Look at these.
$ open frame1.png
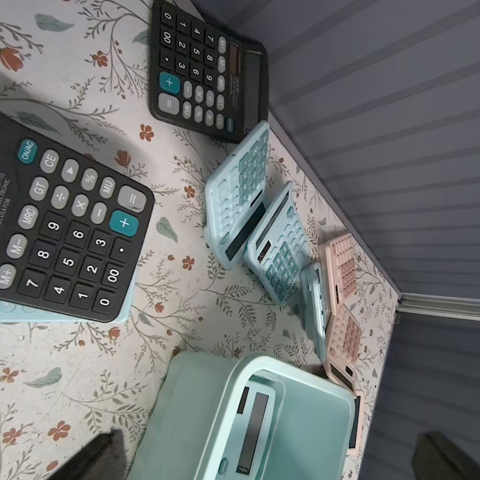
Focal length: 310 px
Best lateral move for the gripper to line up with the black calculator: left.
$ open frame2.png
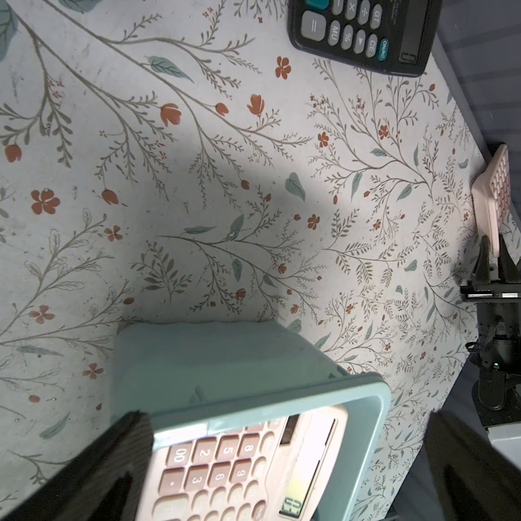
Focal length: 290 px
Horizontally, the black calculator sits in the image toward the right.
